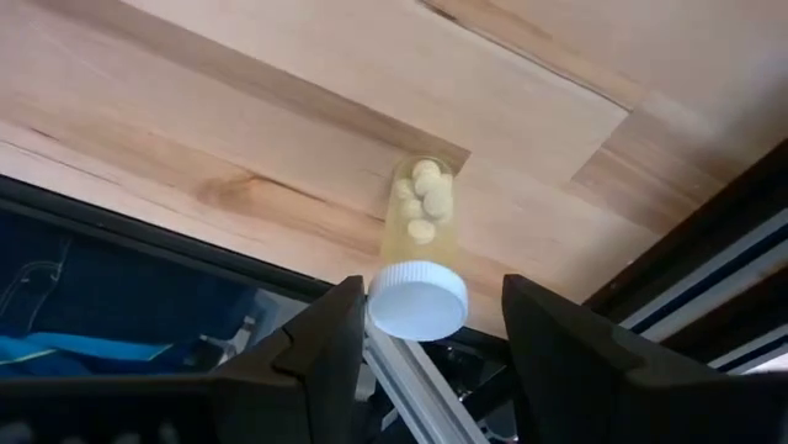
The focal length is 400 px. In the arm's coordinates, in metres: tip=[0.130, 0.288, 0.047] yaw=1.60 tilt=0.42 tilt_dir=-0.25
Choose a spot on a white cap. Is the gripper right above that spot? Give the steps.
White cap: at (419, 306)
Spot straight below the gripper: (440, 291)
Offset right in the image ≈ -0.005 m
Offset up in the image ≈ 0.003 m
Image right, in the arm's axes = (cos(yaw), sin(yaw)) = (cos(1.60), sin(1.60)) = (-0.029, 1.000)
Image up, in the arm's axes = (-sin(yaw), cos(yaw)) = (-1.000, -0.029)
Move = offset right × image right + offset up × image up = -0.005 × (-0.029, 1.000) + 0.003 × (-1.000, -0.029) = (-0.003, -0.005) m
New position = tip + move = (0.130, 0.288) + (-0.003, -0.005) = (0.127, 0.283) m
Length of the move = √((-0.003)² + (-0.005)²) = 0.006 m
Lined up (within 0.02 m)? 0.006 < 0.02, so yes
